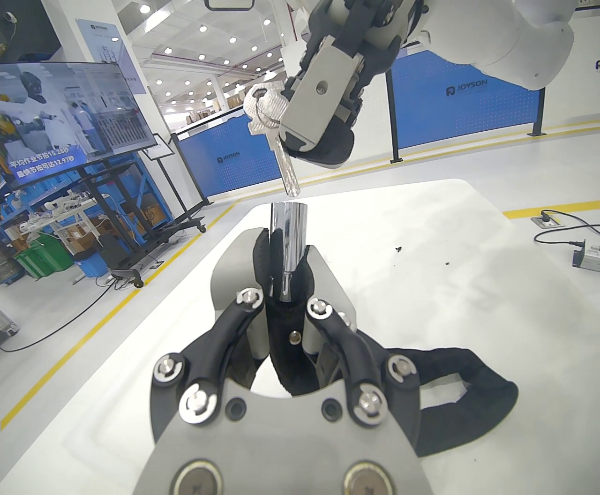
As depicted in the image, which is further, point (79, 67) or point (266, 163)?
point (266, 163)

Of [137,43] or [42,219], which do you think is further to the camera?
[137,43]

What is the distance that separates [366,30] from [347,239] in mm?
360

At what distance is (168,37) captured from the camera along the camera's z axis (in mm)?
3322

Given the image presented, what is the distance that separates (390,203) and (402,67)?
258.8cm

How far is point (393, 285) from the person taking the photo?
30.8cm

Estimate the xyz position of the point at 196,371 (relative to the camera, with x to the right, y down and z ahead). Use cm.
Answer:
(-2.8, 3.7, 6.8)

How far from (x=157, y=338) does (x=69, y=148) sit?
2180 mm

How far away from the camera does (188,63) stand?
158.47 inches

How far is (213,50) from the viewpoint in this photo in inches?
163.34

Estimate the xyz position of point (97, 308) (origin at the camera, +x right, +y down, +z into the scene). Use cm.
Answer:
(-158.9, 47.2, 180.4)

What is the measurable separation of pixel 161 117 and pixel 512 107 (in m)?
4.237

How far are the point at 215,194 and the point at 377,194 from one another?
3539mm

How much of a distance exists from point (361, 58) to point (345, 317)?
4.84 inches

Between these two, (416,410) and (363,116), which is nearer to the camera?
(416,410)

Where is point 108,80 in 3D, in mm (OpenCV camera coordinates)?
(-1641, -1571, 1905)

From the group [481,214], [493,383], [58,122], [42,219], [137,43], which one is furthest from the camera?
[137,43]

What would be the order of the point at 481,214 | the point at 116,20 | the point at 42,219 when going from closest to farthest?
1. the point at 481,214
2. the point at 42,219
3. the point at 116,20

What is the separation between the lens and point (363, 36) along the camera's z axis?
10.0 centimetres

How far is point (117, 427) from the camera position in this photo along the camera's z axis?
21.9cm

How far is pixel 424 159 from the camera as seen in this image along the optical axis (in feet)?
8.161

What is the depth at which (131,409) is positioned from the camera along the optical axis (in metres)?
0.234

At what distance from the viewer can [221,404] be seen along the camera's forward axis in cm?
6.1
